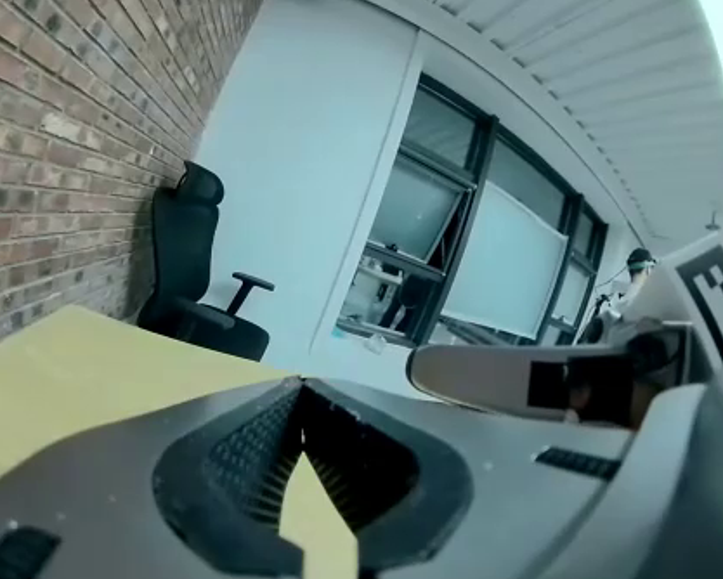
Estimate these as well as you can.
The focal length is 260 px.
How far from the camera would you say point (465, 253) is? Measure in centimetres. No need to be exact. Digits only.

239

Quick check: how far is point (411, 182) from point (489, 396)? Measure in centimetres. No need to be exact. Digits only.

220

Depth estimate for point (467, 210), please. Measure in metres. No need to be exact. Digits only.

2.21

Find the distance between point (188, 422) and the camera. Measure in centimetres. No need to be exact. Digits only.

6

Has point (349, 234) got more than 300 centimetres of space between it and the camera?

no

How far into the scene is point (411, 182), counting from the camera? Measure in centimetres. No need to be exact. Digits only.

208

